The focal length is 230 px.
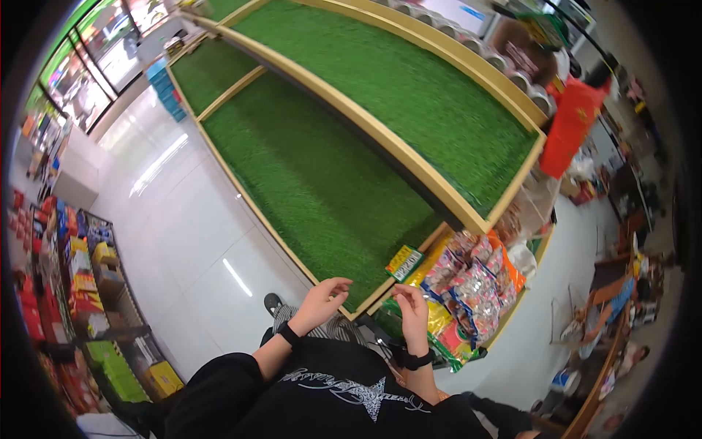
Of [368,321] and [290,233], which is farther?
[290,233]

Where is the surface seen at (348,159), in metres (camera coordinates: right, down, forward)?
(-0.002, -0.219, 0.867)

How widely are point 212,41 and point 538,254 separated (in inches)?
106.46

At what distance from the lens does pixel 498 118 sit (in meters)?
0.425

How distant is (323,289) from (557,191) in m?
1.161

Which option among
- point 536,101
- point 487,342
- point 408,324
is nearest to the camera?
point 408,324

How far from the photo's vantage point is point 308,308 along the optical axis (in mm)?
376

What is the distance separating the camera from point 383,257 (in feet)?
2.511

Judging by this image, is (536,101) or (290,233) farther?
(290,233)

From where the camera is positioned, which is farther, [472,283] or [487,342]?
[487,342]

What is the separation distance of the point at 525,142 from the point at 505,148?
6.8 cm

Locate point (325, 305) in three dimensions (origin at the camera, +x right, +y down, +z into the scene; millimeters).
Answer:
(-43, 165, 383)

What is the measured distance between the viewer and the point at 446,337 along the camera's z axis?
22.00 inches

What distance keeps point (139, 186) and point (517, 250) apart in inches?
224.62

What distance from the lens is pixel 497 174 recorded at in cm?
40.5

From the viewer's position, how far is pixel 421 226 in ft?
2.550

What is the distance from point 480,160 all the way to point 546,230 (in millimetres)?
943

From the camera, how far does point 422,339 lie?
35.5cm

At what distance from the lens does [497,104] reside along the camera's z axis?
425 millimetres

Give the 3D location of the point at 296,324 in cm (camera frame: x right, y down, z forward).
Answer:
(-9.2, 19.4, 35.6)

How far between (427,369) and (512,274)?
0.557 meters

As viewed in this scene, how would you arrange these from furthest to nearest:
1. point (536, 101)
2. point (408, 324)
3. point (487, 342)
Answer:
point (487, 342)
point (536, 101)
point (408, 324)

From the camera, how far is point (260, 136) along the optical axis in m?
0.899
